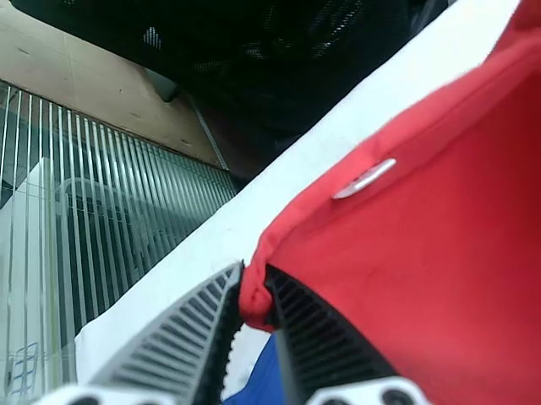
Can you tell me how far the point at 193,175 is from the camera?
3.490 ft

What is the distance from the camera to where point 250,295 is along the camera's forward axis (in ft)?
0.390

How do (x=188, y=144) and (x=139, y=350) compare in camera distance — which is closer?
(x=139, y=350)

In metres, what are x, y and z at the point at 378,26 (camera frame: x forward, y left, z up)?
(0.662, -0.184, 0.305)

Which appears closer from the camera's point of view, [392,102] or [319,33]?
[392,102]

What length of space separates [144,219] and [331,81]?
51.0 cm

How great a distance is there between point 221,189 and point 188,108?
0.289m

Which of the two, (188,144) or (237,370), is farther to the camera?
(188,144)

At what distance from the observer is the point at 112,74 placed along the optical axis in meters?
1.001

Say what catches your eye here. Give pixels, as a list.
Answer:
- red shirt (423, 279)

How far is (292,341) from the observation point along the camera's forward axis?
3.77 inches

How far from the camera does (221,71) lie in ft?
2.218

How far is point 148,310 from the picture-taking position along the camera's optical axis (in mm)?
494

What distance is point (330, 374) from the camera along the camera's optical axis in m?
0.083

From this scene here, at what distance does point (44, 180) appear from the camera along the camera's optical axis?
0.741 meters

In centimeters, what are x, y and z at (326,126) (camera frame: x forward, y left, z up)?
(41.4, -6.0, 8.4)

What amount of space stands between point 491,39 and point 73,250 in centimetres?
71.9

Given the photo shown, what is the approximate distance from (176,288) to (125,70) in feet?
2.619
